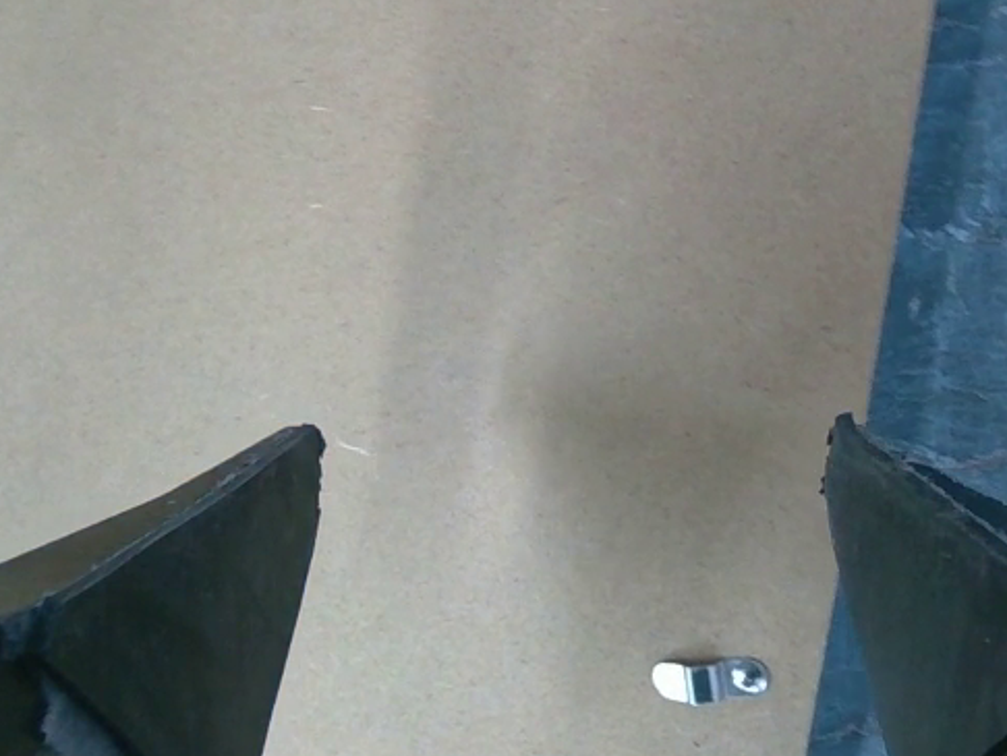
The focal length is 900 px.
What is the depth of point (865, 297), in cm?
17.6
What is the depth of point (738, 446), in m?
0.183
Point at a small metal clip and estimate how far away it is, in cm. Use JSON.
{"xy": [709, 682], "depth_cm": 18.2}
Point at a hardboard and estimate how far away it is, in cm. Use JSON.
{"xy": [373, 141], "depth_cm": 20.8}
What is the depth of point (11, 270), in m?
0.236
